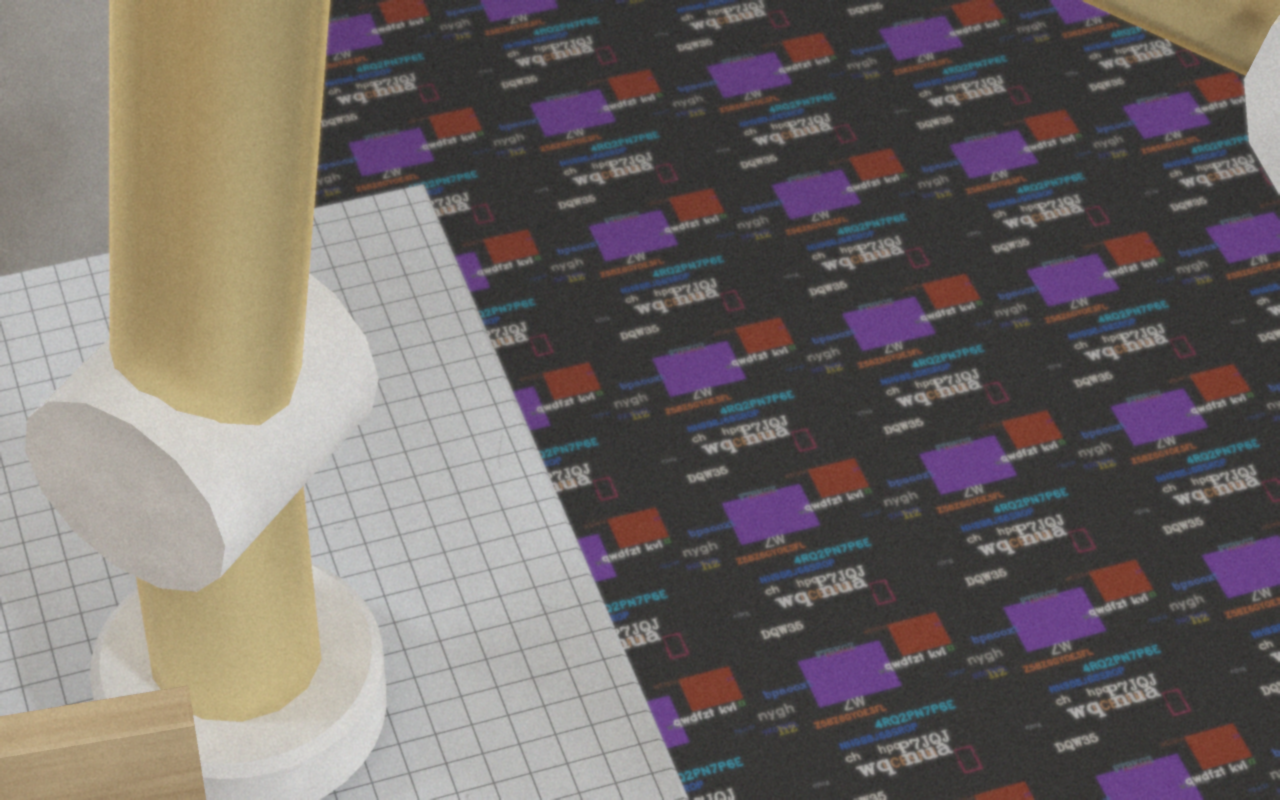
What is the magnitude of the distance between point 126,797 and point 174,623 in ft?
0.888

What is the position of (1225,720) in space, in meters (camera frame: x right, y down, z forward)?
(0.402, 0.220, 2.088)

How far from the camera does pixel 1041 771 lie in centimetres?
205.6

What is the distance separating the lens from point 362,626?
116.2 cm

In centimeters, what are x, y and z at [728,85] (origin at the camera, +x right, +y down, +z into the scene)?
(7.4, -26.3, 254.4)

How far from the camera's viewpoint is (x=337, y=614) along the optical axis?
1.166 metres

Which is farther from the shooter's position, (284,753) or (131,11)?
(284,753)

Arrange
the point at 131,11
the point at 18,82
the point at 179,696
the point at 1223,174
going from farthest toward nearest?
the point at 1223,174 > the point at 18,82 > the point at 131,11 > the point at 179,696

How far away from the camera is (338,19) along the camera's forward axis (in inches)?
102.30

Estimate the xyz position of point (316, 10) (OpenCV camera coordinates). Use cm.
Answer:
(-9.5, -11.4, 88.9)

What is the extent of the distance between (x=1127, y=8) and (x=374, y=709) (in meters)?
0.504

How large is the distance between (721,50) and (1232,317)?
0.502 m

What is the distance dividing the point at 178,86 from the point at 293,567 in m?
0.251

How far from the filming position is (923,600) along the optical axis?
7.084ft

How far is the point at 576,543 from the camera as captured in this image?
124.0cm

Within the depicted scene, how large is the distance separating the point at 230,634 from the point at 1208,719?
3.738 feet

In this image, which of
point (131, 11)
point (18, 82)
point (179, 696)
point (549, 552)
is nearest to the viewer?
point (179, 696)

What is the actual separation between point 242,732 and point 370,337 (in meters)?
0.246

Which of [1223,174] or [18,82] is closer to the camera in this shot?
[18,82]

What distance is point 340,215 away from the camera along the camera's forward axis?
4.501 feet

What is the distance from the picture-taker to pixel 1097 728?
6.831 ft

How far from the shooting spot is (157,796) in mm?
830

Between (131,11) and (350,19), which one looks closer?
(131,11)
